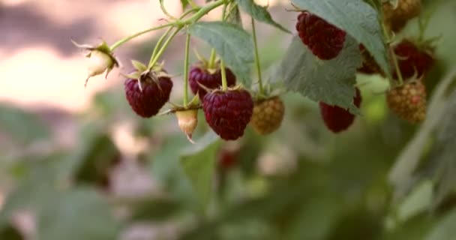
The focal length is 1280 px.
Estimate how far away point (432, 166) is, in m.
0.692
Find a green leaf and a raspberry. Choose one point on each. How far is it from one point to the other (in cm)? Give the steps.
Green leaf: at (322, 73), depth ≈ 51.6 cm
Raspberry: at (228, 112), depth ≈ 50.9 cm
Gap in the image plane ≈ 4.1 cm
Depth gap = 51.6 - 50.9 = 0.7 cm
Distance = √(gap in the image plane² + depth gap²) = √(4.1² + 0.7²) = 4.2 cm
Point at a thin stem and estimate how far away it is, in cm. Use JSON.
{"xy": [166, 25], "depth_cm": 50.6}
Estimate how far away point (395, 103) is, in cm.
55.2
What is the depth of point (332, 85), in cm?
51.4
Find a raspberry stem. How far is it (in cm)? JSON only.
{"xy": [257, 58], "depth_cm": 54.2}
